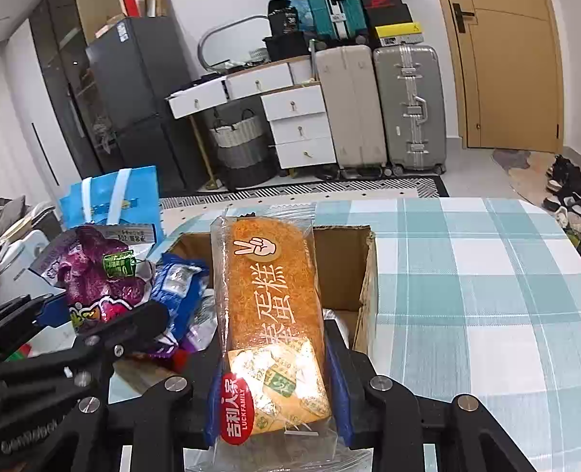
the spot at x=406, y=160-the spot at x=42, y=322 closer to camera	spot at x=42, y=322
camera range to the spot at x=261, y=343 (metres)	0.1
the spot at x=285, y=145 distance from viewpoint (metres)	2.0
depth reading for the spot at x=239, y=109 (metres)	2.2
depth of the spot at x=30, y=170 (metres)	2.6
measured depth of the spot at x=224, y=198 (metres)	2.1
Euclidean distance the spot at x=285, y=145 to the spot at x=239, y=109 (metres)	0.6
